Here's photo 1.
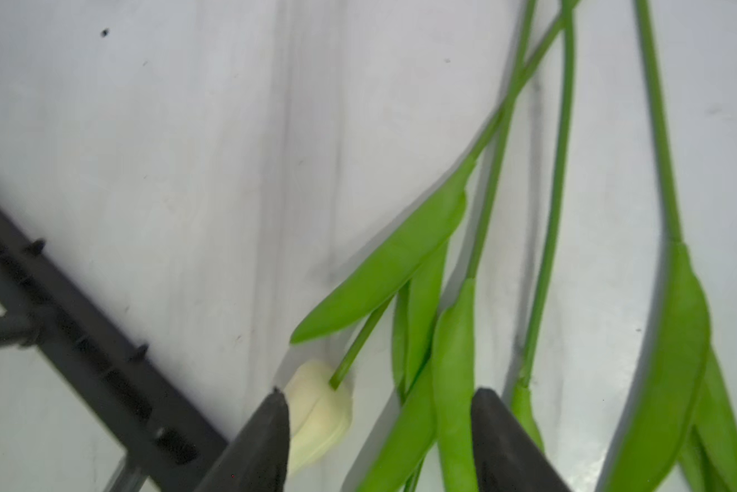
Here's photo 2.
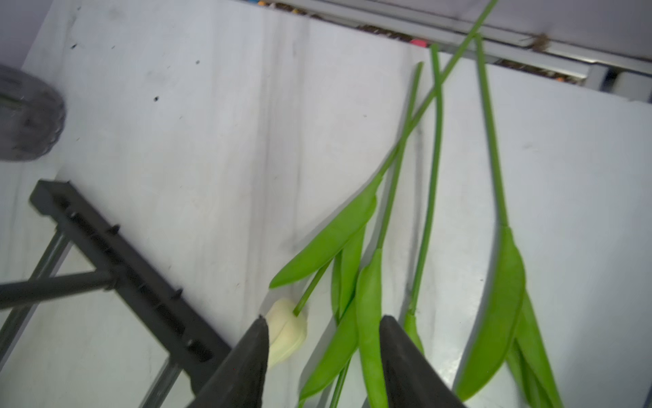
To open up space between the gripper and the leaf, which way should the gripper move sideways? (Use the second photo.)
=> left
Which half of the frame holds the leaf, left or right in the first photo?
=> right
